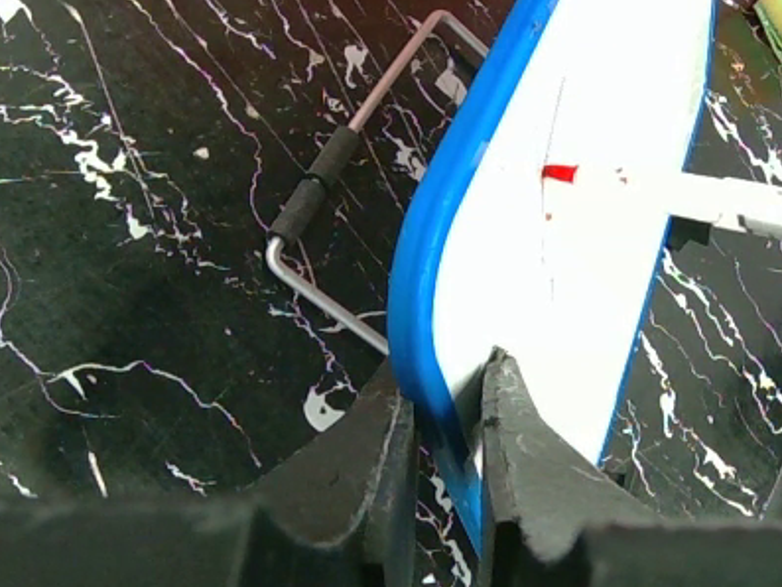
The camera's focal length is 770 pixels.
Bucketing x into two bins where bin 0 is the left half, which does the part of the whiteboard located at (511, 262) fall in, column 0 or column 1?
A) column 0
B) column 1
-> B) column 1
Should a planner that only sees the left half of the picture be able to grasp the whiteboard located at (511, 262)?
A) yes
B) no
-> B) no
